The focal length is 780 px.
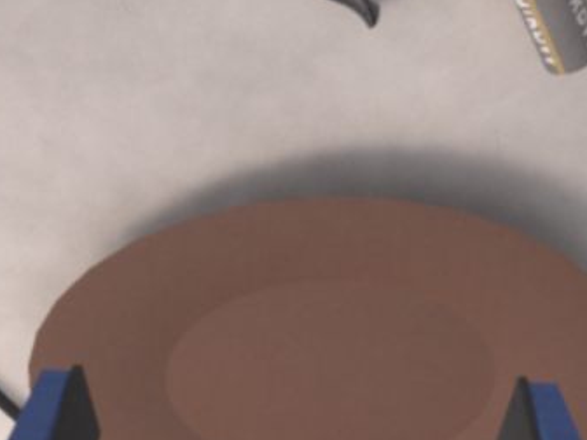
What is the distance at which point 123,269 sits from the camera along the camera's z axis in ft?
0.770

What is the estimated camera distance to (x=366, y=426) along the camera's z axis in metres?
0.312

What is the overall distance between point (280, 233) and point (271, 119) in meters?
0.033

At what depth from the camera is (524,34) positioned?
0.645 feet

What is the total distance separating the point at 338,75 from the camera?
0.205 meters

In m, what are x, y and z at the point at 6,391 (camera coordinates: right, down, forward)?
(-0.112, 0.067, 0.304)

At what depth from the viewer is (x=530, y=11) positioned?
0.179 metres

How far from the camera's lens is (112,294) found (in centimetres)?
24.4

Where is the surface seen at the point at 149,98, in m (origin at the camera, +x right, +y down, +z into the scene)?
(-0.038, -0.032, 0.211)

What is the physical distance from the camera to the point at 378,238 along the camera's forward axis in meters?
0.228

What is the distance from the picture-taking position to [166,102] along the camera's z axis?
212mm

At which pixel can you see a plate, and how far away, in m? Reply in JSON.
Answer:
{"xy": [329, 365], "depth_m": 0.284}
